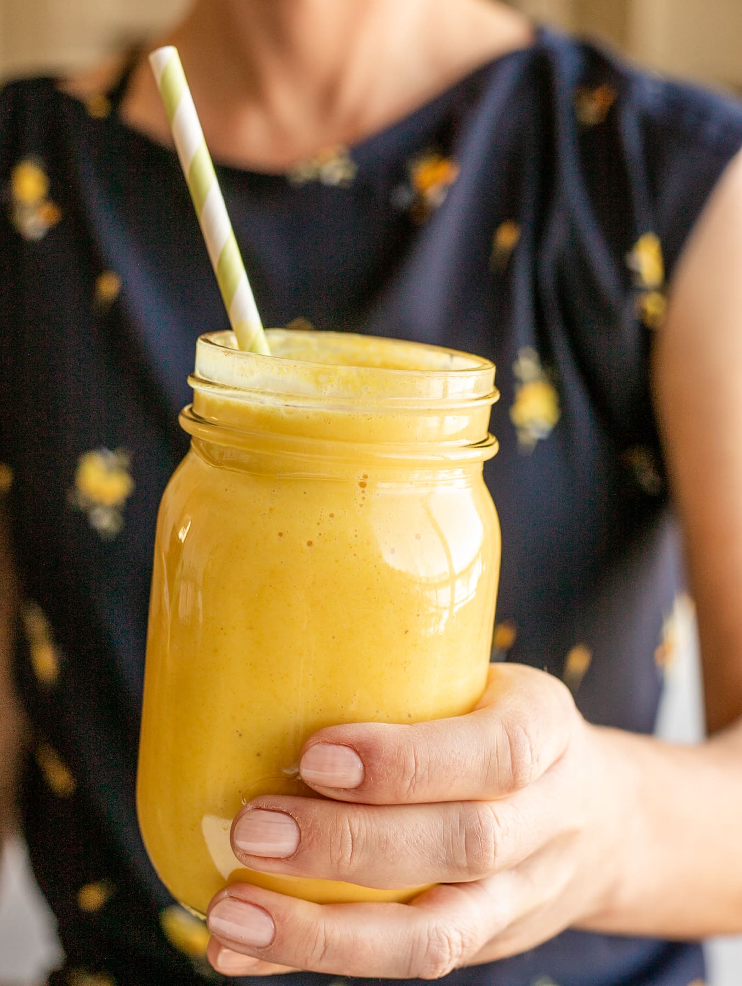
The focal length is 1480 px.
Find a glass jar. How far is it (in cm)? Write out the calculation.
Location: (311, 578)
Edges: (188, 905), (397, 341)
Size in pixels = √((397 − 188)² + (905 − 341)²) = 601 px
True size ≈ 13.7 cm
Depth = focal length × true size ÷ size in pixels = 1480 × 13.7 ÷ 601 = 33.7 cm
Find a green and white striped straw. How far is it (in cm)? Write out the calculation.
Location: (208, 200)
Edges: (161, 49), (255, 351)
Size in pixels = √((255 − 161)² + (351 − 49)²) = 316 px
True size ≈ 7.4 cm
Depth = focal length × true size ÷ size in pixels = 1480 × 7.4 ÷ 316 = 34.7 cm
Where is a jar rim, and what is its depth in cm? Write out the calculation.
Location: (344, 370)
Edges: (196, 361), (492, 379)
Size in pixels = √((492 − 196)² + (379 − 361)²) = 297 px
True size ≈ 6.8 cm
Depth = focal length × true size ÷ size in pixels = 1480 × 6.8 ÷ 297 = 33.9 cm
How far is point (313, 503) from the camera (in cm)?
33.3
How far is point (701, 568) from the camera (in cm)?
51.3
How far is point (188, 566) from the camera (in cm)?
34.3
